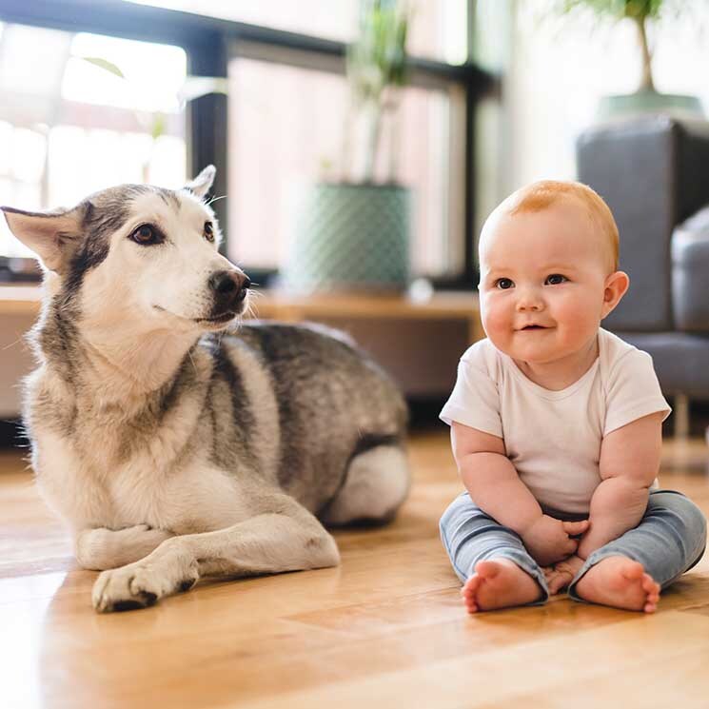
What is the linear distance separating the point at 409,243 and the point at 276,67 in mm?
1010

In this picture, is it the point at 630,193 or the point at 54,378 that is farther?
the point at 630,193

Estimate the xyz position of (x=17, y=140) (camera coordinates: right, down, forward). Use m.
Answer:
(-1.20, -0.76, 3.59)

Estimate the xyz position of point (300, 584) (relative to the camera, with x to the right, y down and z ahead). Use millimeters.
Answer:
(-85, 360, 1583)

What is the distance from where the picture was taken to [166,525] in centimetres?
166

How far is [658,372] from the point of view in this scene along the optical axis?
2807 mm

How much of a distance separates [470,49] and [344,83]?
0.72m

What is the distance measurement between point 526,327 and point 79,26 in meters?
2.74

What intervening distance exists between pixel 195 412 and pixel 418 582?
482mm

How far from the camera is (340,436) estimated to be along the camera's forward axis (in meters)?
2.12

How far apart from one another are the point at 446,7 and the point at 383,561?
3.69m

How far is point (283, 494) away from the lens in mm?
1748

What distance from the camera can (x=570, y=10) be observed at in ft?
12.0

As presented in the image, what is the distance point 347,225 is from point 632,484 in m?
2.49

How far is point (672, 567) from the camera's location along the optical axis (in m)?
1.47

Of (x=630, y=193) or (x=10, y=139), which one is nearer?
(x=630, y=193)

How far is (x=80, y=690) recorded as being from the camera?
3.52 feet

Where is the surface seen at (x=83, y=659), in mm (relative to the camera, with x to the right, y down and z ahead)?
(-316, 356, 1181)

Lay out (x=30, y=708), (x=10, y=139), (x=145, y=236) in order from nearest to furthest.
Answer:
(x=30, y=708) < (x=145, y=236) < (x=10, y=139)

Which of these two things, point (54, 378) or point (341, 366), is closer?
point (54, 378)

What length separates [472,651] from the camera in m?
1.21

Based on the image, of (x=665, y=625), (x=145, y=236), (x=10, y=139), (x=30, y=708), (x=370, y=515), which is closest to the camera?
(x=30, y=708)

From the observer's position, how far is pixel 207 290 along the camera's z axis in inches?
62.9
